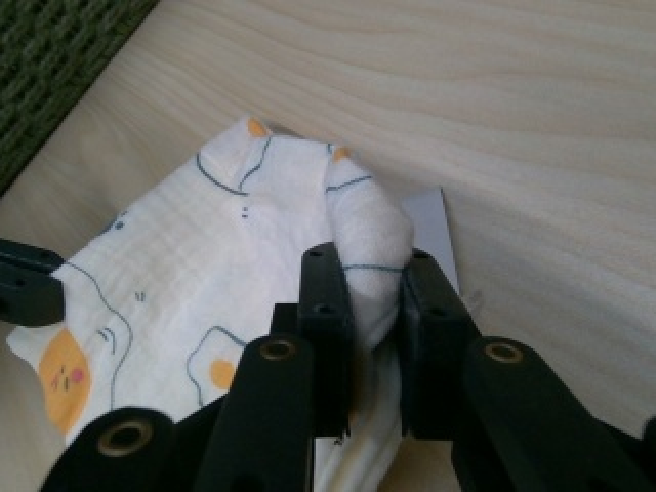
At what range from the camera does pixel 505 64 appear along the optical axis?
16.0cm

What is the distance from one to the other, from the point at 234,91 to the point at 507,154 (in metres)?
0.140

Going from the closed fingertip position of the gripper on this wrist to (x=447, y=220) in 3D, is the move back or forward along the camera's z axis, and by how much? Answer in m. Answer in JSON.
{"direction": "forward", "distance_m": 0.035}

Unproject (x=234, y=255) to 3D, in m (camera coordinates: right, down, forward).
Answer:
(-0.033, 0.003, 0.158)

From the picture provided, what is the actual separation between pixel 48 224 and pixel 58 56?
11.0 centimetres

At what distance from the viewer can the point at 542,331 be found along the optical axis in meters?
0.123

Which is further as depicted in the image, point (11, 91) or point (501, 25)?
point (11, 91)

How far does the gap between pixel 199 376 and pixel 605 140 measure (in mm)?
143

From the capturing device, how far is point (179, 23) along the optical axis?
0.276m

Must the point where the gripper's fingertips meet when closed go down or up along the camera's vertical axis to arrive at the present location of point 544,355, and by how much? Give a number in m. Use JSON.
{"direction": "down", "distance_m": 0.023}

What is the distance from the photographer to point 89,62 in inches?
11.40

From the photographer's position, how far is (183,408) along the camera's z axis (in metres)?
0.134

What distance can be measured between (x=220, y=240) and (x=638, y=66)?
0.485 feet

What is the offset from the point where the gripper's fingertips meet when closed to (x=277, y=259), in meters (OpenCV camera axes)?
(-0.023, -0.002, 0.029)

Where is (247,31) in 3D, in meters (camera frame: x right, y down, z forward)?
(-0.044, -0.116, 0.239)

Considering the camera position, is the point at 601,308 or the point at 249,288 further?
the point at 249,288

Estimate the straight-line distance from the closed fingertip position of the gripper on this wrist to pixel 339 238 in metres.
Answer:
0.013

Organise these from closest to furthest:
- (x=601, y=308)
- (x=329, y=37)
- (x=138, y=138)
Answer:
(x=601, y=308)
(x=329, y=37)
(x=138, y=138)

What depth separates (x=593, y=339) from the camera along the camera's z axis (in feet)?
0.385

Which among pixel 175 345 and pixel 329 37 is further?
pixel 329 37

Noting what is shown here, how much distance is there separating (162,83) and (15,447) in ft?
0.662

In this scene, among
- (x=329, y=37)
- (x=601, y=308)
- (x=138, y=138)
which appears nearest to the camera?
(x=601, y=308)

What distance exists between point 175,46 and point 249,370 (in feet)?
0.850

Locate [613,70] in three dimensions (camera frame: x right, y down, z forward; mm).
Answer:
(90, -55, 142)

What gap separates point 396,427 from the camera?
3.39 inches

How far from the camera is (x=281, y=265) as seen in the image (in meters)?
0.138

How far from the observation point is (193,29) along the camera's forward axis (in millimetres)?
265
